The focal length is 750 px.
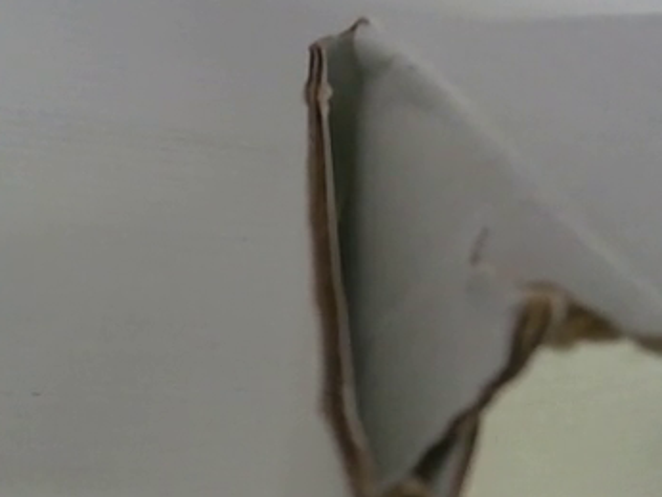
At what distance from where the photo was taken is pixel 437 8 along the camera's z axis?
1.013 ft

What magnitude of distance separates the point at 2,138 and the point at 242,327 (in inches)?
3.40

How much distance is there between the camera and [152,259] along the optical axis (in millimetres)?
216

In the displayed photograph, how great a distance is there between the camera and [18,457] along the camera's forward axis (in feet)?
0.590

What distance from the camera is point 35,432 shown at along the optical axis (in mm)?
184

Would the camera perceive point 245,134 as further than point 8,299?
Yes

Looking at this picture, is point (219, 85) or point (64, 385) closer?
point (64, 385)

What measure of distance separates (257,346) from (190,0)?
122 mm

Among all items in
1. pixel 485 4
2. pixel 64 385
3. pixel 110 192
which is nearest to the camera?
pixel 64 385

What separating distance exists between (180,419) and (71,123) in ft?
0.306

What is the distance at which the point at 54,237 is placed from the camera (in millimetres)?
206

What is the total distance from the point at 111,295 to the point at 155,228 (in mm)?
25

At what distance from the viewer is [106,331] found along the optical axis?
0.202 metres

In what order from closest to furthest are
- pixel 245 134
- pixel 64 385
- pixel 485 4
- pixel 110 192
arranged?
1. pixel 64 385
2. pixel 110 192
3. pixel 245 134
4. pixel 485 4

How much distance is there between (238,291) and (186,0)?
10.4 centimetres

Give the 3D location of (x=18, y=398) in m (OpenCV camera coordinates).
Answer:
(-0.080, 0.038, 0.185)

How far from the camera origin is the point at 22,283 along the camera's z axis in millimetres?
198

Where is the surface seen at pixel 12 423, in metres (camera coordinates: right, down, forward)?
(-0.080, 0.044, 0.183)

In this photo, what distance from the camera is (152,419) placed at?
19.7 centimetres

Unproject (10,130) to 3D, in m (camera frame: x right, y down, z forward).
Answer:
(-0.092, -0.033, 0.214)

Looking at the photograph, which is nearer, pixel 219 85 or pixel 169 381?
pixel 169 381

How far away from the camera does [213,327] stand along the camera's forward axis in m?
0.215

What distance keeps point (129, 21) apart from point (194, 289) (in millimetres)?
92
